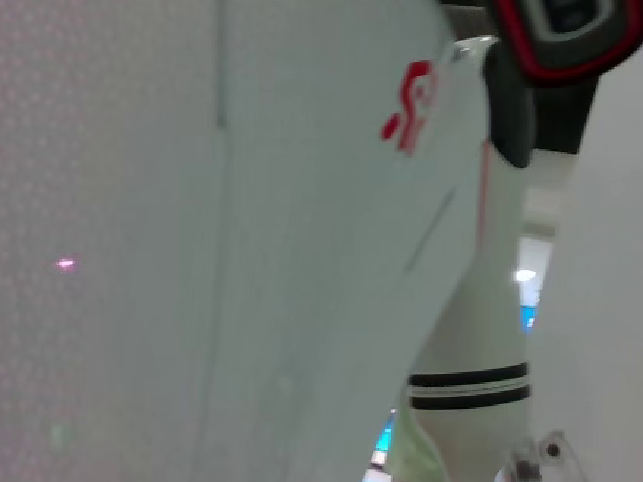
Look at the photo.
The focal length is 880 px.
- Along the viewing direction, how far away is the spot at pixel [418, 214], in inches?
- Depth: 12.4 inches.
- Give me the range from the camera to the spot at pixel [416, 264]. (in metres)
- 0.336 metres.
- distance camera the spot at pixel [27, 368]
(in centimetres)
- It's about 16.6 centimetres away.
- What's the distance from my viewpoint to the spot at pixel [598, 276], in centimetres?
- Estimated at 82.7 centimetres.
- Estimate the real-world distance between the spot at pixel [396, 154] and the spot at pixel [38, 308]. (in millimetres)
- Straight line: 134 millimetres.
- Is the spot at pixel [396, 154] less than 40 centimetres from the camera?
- yes
